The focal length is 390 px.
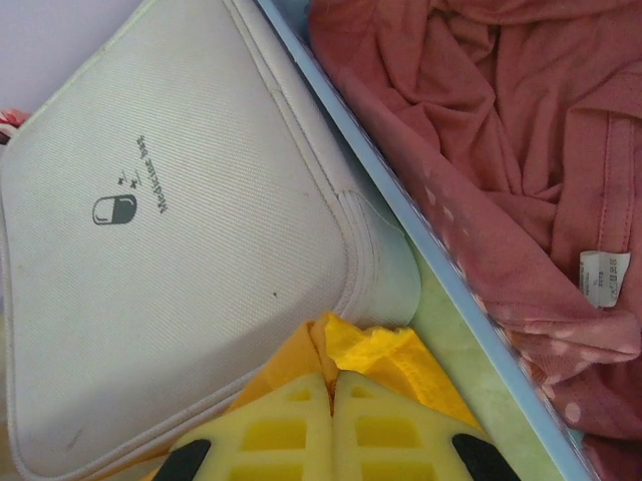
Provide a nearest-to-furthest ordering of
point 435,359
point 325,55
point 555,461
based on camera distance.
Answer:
point 555,461
point 435,359
point 325,55

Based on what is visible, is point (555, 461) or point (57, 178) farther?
point (57, 178)

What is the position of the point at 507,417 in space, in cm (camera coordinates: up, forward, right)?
(-8.7, 19.1, 9.1)

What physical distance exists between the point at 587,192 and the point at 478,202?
59mm

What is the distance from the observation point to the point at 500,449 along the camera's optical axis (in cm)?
19.0

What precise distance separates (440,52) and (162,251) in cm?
19.4

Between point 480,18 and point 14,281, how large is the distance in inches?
12.72

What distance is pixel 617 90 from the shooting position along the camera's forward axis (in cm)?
19.0

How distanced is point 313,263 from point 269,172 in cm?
4.8

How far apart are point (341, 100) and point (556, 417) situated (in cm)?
16.5

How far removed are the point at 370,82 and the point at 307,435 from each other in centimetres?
22.2

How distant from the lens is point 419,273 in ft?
0.74

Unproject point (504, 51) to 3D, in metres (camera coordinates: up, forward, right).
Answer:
(0.109, 0.222, 0.103)

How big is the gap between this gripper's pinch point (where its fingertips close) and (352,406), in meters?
0.02

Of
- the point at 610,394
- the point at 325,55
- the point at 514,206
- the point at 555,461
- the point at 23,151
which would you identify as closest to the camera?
the point at 555,461

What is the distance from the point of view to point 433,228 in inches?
6.61

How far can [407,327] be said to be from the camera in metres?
0.22

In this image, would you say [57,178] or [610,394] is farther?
[57,178]

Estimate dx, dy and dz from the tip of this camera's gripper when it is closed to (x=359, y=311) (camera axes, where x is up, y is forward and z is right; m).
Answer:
(0.010, 0.055, 0.012)

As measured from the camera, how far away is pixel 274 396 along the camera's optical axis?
0.08 m

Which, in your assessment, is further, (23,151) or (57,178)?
(23,151)

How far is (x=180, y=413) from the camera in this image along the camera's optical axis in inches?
6.65

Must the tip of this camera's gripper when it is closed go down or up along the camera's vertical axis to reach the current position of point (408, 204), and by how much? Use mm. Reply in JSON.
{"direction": "up", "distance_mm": 51}

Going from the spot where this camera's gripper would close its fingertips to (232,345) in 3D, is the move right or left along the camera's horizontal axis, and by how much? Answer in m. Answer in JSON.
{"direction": "left", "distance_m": 0.040}

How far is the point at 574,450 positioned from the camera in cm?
11.6

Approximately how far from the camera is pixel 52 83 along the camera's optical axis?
11.11 inches

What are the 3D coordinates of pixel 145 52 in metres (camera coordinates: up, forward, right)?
(0.115, 0.236, -0.108)
